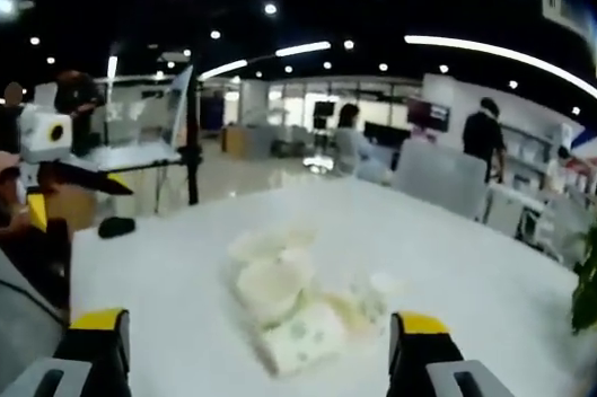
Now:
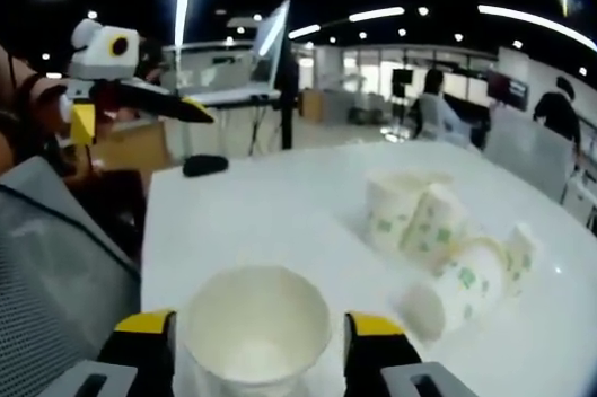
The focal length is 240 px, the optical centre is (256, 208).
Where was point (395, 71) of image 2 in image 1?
[317, 104]
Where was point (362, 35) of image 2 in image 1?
[288, 69]
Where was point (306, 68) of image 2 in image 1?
[232, 102]
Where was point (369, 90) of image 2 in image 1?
[292, 123]
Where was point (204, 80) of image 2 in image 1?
[133, 113]
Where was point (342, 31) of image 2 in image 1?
[268, 65]
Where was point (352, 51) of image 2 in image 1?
[278, 84]
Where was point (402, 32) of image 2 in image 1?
[327, 65]
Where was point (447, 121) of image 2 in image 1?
[362, 152]
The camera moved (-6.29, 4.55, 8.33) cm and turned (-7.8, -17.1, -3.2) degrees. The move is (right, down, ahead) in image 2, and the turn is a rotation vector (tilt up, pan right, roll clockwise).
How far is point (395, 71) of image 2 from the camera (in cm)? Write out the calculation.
Match in image 1: (317, 104)
Lens distortion: too large to triangulate
Estimated depth ≈ 340.6 cm
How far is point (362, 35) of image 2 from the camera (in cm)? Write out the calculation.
Match in image 1: (288, 69)
Lens distortion: too large to triangulate
Estimated depth ≈ 415.1 cm
